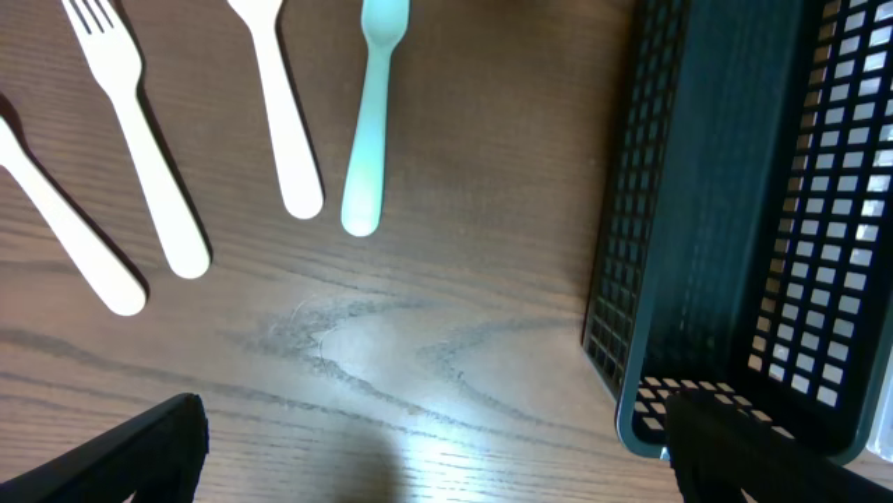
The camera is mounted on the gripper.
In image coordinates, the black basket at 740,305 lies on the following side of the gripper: right.
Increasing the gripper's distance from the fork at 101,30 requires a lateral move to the right.
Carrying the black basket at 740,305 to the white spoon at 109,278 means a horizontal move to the left in the frame.
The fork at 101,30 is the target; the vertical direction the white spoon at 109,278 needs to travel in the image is up.
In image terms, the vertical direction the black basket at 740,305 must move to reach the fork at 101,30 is up.
